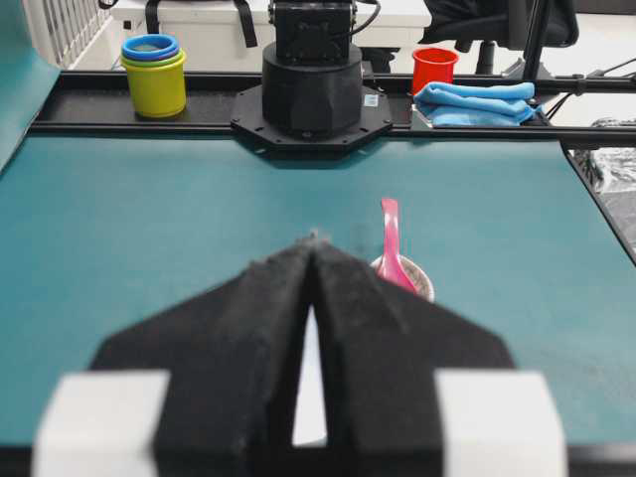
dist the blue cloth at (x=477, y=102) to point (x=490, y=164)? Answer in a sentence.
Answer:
From the blue cloth at (x=477, y=102) to point (x=490, y=164) it is 17.2 cm.
